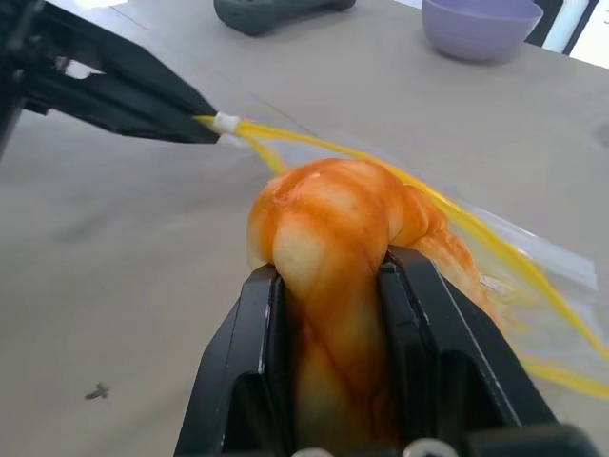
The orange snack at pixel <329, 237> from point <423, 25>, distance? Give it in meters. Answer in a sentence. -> From the orange snack at pixel <329, 237> to point <423, 25> it is 0.468 meters.
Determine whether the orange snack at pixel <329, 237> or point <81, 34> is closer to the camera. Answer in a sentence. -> Of point <81, 34> and the orange snack at pixel <329, 237>, the one nearer the lens is the orange snack at pixel <329, 237>.
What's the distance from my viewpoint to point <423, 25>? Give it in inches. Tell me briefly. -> Point <423, 25> is at a depth of 17.5 inches.
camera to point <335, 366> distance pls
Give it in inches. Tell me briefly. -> The distance from the camera to point <335, 366> is 2.7 inches.
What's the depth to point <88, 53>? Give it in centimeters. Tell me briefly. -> Point <88, 53> is at a depth of 14.4 centimeters.
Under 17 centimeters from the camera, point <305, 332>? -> Yes
